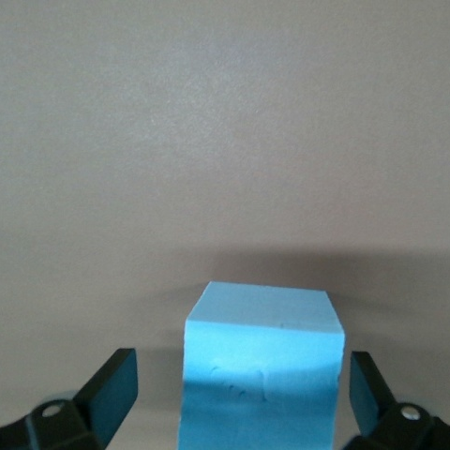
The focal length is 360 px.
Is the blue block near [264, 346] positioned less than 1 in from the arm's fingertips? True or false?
false

